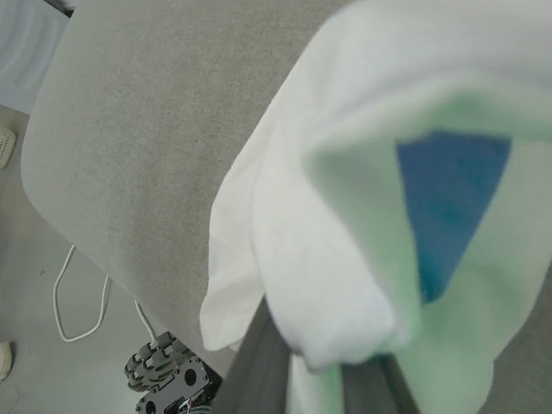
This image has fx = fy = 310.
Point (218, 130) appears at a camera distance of 22.7 centimeters.
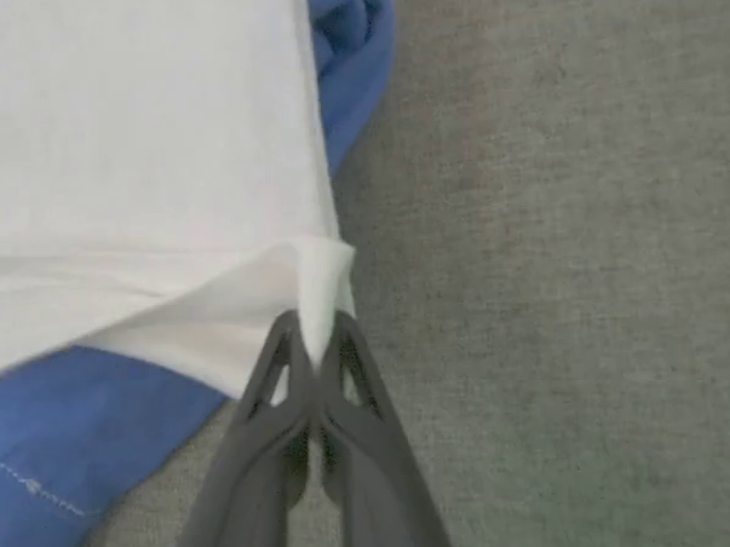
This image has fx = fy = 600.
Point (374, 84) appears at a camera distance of 14.9 centimeters.
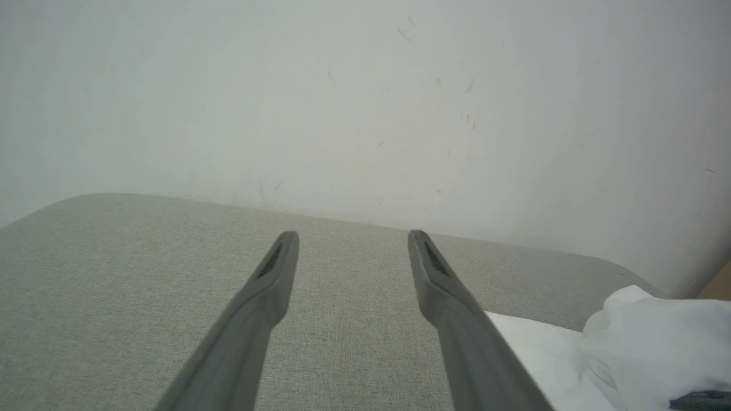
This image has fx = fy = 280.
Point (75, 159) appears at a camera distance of 56.2 centimeters.
